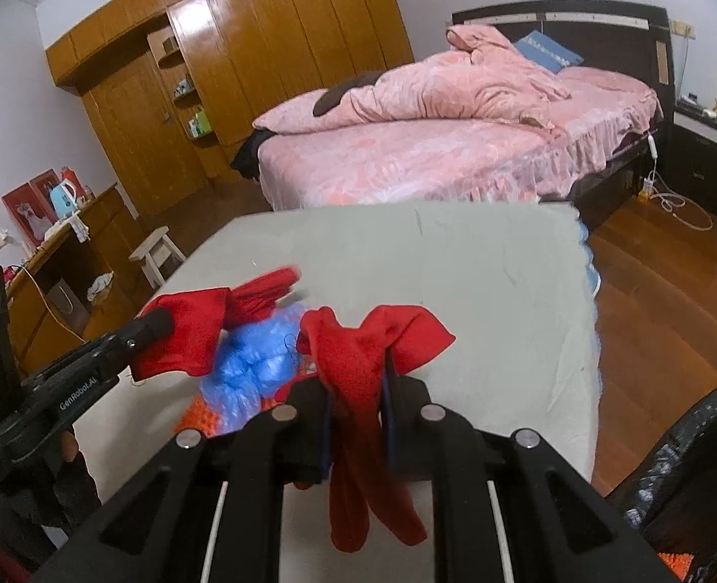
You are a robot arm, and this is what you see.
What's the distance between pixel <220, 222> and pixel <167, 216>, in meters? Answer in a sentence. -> It's about 1.36 m.
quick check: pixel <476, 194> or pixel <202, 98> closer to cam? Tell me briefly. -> Pixel <476, 194>, it seems.
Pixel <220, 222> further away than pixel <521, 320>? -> Yes.
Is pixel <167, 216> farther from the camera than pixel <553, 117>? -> Yes.
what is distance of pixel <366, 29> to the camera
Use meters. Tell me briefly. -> Around 2.37 m.
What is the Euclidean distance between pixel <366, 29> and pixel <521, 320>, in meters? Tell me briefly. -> Looks like 3.48 m.
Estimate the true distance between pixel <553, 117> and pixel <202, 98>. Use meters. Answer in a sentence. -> It's about 2.85 m.
